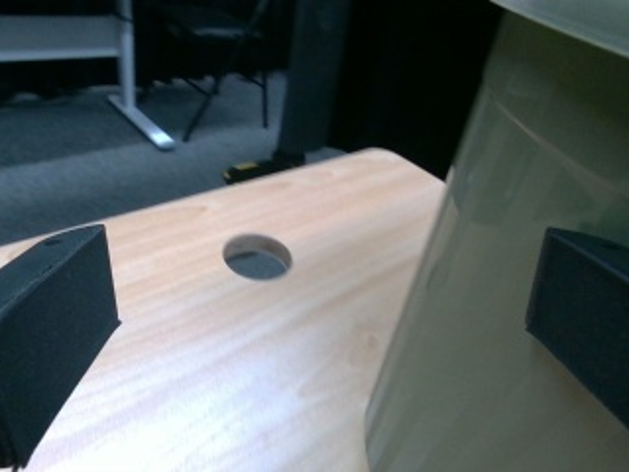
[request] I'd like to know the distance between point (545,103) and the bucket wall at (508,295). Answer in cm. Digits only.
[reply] 4.9
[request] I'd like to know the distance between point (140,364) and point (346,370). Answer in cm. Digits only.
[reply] 11.3
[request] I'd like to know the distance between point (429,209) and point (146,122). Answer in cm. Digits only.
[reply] 162.4
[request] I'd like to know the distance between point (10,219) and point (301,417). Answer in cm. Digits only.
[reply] 130.9
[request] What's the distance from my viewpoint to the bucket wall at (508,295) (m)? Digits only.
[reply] 0.109
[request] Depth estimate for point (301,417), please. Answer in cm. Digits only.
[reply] 21.6
